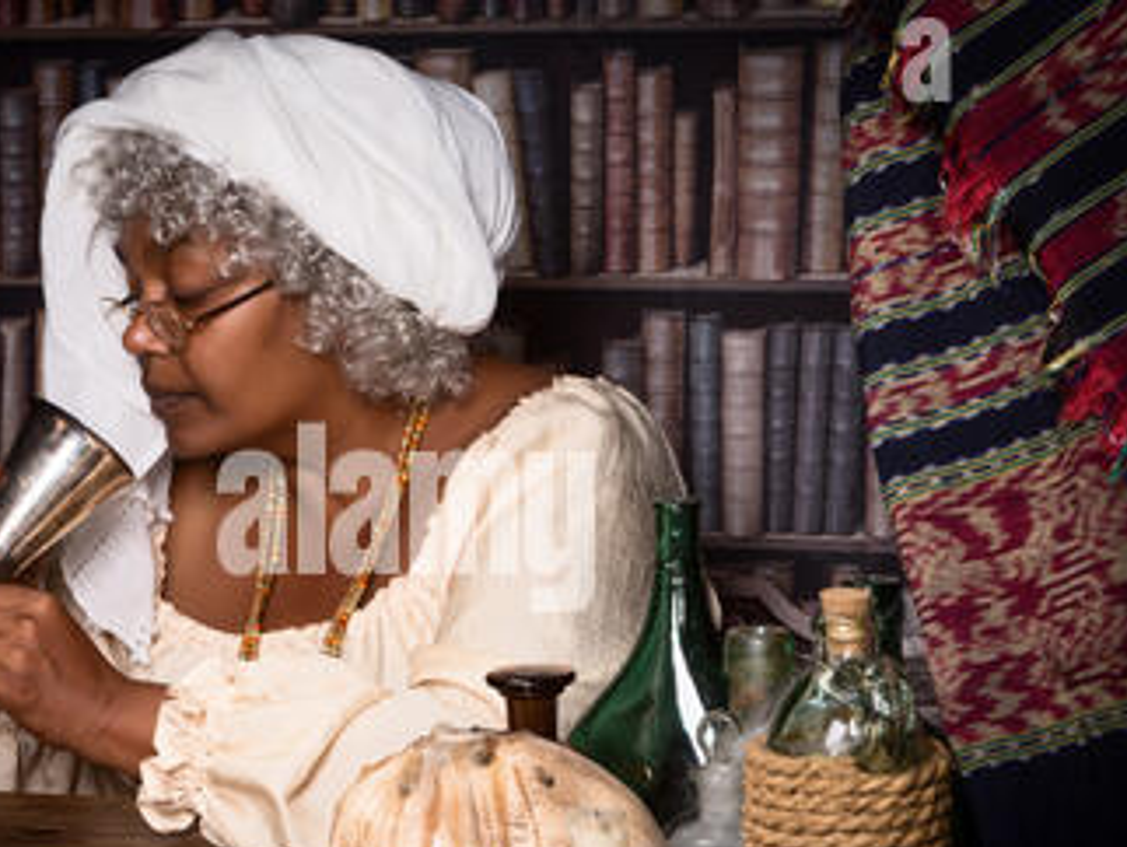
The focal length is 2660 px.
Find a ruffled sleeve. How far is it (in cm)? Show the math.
Pixel: (460, 624)
Endpoints: (159, 827), (663, 442)
Span in the image = √((663 − 159)² + (827 − 442)²) = 634 px
Physical span ≈ 41.4 cm
Distance = focal length × physical span ÷ span in the image = 2660 × 41.4 ÷ 634 = 173.7 cm
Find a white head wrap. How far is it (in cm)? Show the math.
Pixel: (327, 173)
Endpoints: (68, 579), (411, 75)
Span in the image = √((411 − 68)² + (579 − 75)²) = 610 px
Physical span ≈ 41.4 cm
Distance = focal length × physical span ÷ span in the image = 2660 × 41.4 ÷ 610 = 180.5 cm
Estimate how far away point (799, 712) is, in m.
1.18
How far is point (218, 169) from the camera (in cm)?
184.6
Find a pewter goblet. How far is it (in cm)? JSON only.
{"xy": [15, 533], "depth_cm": 174.9}
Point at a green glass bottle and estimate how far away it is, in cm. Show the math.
Pixel: (663, 680)
Endpoints: (652, 813), (691, 498)
Span in the image = √((691 − 652)² + (813 − 498)²) = 317 px
Physical span ≈ 16.2 cm
Distance = focal length × physical span ÷ span in the image = 2660 × 16.2 ÷ 317 = 135.9 cm
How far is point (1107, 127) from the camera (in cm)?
137.2
